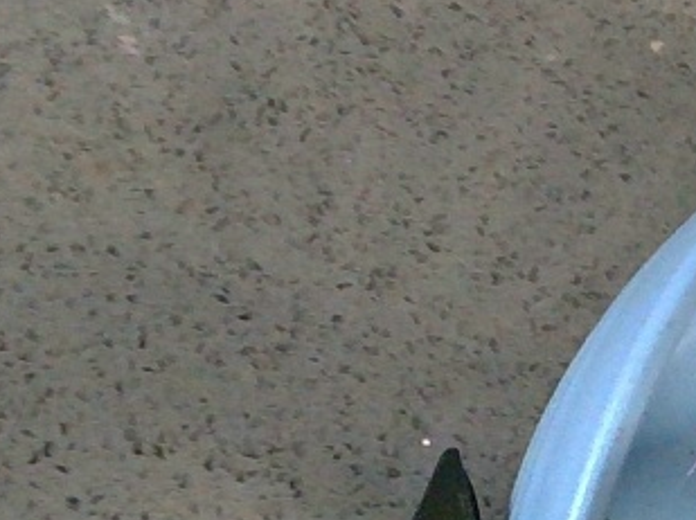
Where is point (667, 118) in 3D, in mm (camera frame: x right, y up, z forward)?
(75, 33, 208)

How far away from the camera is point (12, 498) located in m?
0.17

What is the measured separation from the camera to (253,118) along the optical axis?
0.659ft

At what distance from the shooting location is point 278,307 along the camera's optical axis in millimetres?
188

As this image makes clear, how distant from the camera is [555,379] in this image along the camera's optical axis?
7.33 inches

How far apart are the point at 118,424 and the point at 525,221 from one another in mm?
95

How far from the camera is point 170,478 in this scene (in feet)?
0.58

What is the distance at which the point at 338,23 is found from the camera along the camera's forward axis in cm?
20.9

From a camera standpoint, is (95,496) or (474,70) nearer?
(95,496)

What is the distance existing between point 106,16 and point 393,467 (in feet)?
0.39

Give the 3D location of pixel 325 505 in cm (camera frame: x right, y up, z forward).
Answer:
(-0.4, -4.8, 17.6)

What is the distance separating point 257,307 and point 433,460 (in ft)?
0.16

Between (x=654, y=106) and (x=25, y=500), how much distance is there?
0.526ft

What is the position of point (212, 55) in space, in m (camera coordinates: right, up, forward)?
(-0.030, 0.046, 0.205)

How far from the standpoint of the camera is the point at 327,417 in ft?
0.59

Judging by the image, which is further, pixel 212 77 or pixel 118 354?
pixel 212 77

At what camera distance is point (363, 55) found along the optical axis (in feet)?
0.68

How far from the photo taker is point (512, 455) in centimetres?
18.1

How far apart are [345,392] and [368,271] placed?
0.087ft

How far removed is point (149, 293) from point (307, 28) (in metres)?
0.07
